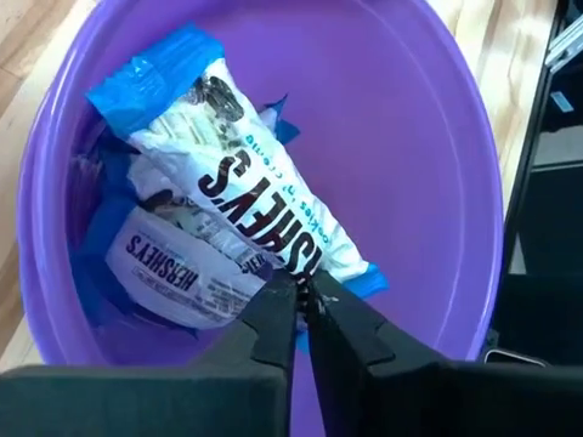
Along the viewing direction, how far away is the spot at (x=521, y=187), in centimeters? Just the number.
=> 38.2
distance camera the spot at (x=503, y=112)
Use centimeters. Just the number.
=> 36.8
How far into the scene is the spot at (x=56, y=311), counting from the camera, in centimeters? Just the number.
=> 7.5
